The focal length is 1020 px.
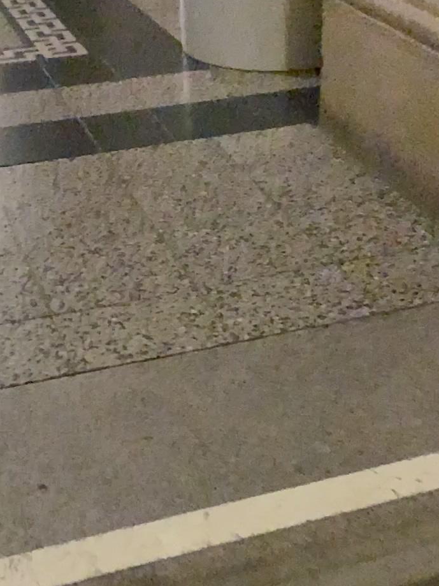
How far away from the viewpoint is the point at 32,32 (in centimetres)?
271

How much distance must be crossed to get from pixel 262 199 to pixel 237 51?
670 mm

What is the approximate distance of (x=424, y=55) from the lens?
4.97 feet

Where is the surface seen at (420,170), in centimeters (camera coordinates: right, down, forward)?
(31, -19, 158)

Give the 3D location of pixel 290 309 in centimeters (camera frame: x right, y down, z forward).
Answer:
(9, 2, 134)

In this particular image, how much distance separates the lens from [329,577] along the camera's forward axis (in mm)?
1031

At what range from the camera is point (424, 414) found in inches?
43.6

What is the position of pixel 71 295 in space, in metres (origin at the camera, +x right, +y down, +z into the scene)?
(-0.20, 0.00, 1.38)

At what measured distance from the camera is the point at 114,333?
1.29 m

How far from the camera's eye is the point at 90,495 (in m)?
1.00

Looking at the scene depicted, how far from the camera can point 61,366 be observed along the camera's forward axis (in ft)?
3.98

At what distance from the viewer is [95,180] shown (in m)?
1.75

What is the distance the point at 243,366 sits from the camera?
1203 millimetres
